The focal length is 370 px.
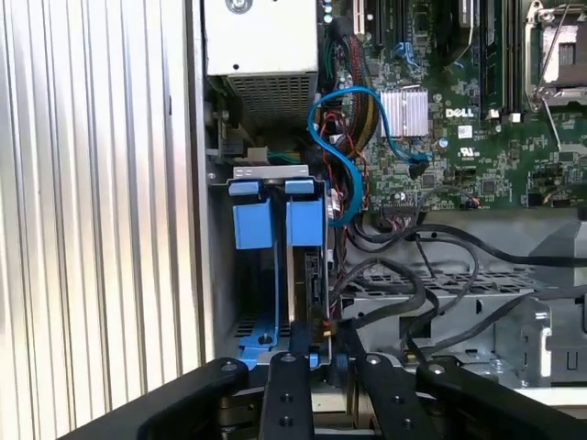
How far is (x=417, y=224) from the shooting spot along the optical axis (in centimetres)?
35.9

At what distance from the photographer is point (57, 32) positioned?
1.201 feet

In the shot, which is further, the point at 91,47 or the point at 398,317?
the point at 91,47

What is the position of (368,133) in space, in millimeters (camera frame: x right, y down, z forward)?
(60, -73, 289)

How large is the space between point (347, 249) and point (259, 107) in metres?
0.164

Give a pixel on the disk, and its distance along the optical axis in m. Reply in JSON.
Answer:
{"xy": [304, 223], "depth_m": 0.214}

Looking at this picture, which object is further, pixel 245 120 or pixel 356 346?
pixel 245 120

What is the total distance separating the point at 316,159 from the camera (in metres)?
0.298

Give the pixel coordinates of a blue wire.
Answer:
[356, 194]

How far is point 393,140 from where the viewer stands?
34.6 centimetres

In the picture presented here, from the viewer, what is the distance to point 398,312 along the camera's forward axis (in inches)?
10.67

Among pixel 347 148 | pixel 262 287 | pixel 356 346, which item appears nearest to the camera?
pixel 356 346

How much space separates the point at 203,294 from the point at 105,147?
9.68 inches

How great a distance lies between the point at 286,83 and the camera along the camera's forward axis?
0.220 m

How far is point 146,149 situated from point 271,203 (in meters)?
0.214

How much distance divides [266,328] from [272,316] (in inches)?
1.01

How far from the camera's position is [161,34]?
1.203 feet

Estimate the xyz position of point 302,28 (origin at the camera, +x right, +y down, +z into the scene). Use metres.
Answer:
(0.005, -0.110, 0.202)

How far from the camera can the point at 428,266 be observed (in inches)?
13.93
